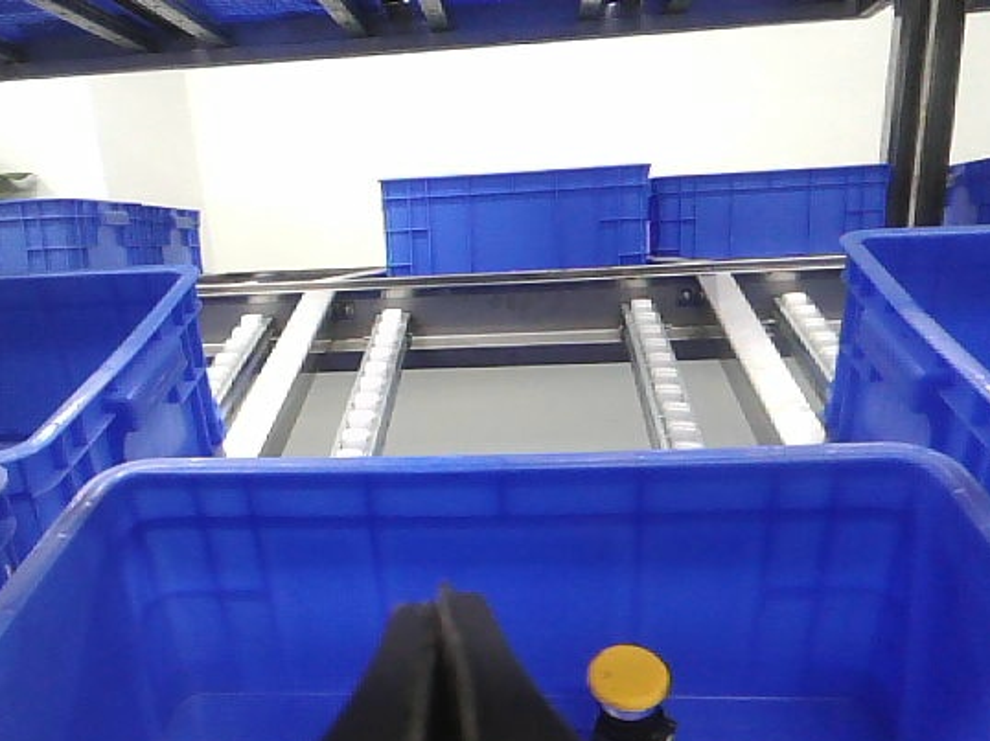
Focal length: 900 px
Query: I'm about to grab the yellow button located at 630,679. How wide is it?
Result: 3.7 cm.
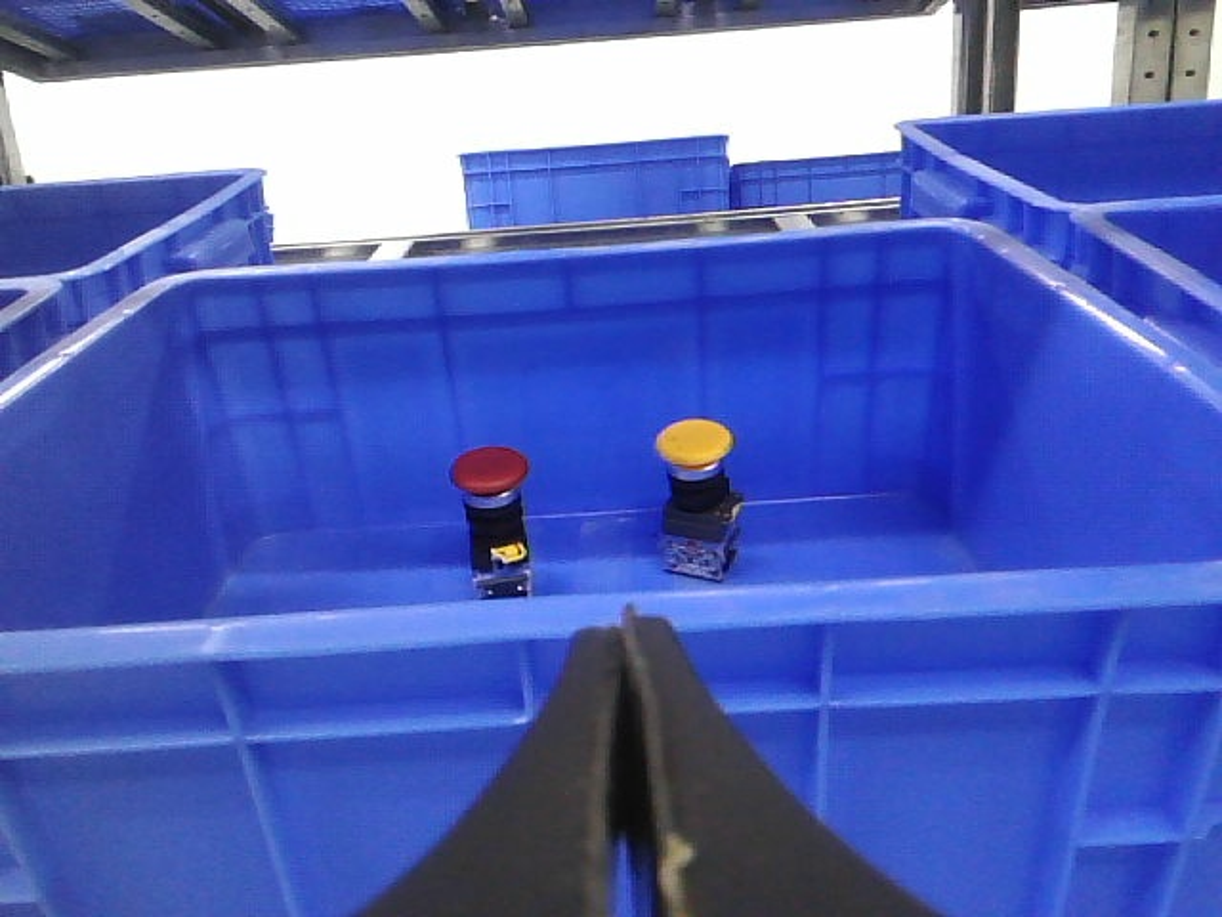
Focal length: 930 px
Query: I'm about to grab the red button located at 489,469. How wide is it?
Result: 3.7 cm.
